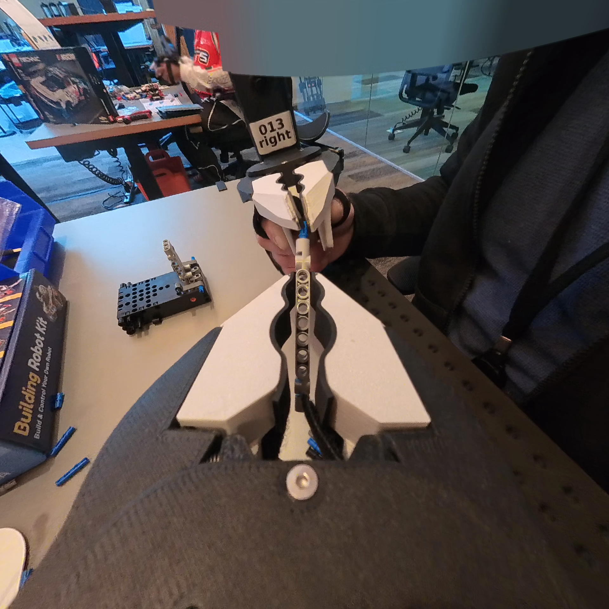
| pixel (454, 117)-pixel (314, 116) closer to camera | Pixel (454, 117) |
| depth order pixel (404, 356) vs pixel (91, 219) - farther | Pixel (91, 219) |
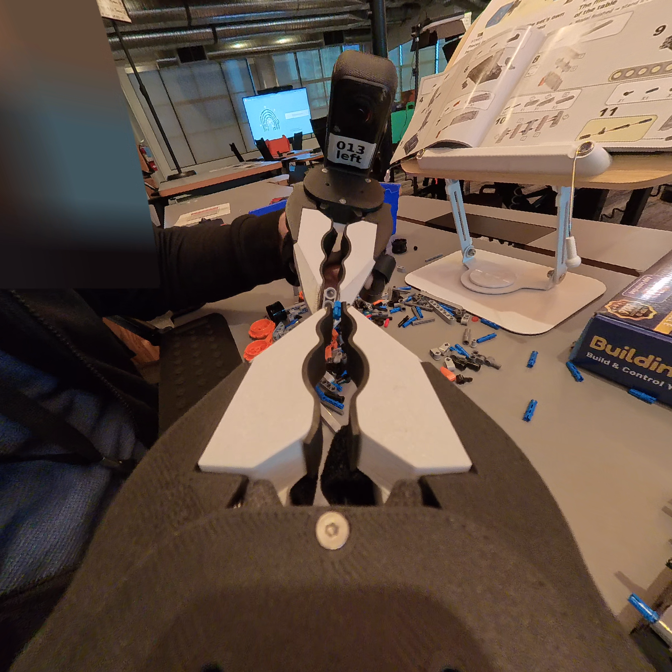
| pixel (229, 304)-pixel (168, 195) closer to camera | Pixel (229, 304) |
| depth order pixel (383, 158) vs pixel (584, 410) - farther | Pixel (383, 158) |
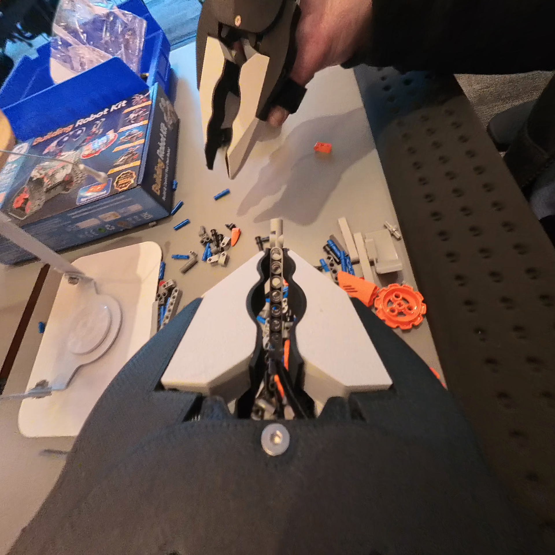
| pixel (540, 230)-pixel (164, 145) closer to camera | Pixel (540, 230) |
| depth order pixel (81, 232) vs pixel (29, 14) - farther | Pixel (29, 14) |
